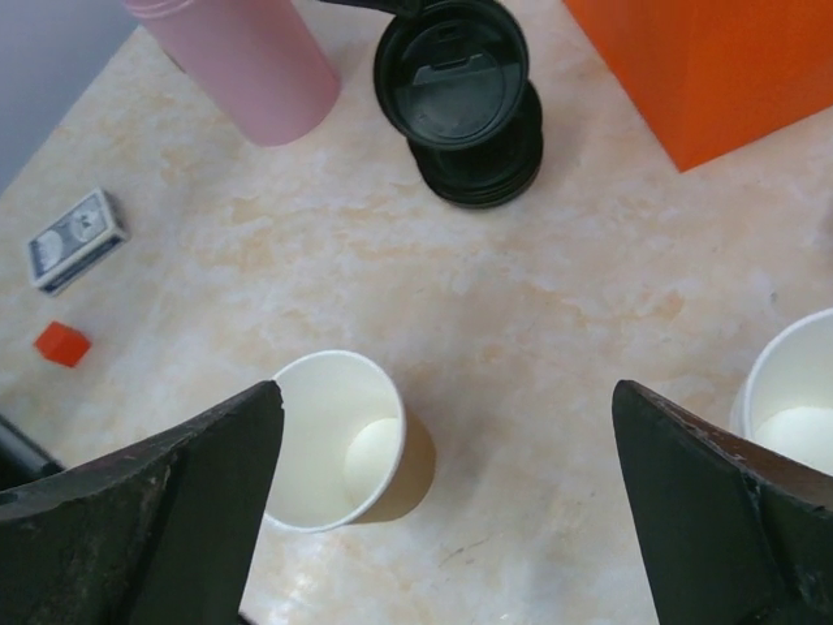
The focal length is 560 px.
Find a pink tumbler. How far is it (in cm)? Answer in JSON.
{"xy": [249, 65], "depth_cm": 42.9}
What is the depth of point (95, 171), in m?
0.56
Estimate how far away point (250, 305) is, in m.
0.43
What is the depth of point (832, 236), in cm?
32.7
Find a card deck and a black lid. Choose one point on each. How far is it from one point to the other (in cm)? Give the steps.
Card deck: pixel (76, 238), depth ≈ 50.0 cm
Black lid: pixel (450, 73), depth ≈ 33.4 cm
Gap in the image plane ≈ 34.8 cm
Depth gap = 50.0 - 33.4 = 16.6 cm
Straight-line distance = √(gap in the image plane² + depth gap²) = √(34.8² + 16.6²) = 38.6 cm
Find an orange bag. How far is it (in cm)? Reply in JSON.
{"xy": [730, 65], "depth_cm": 30.0}
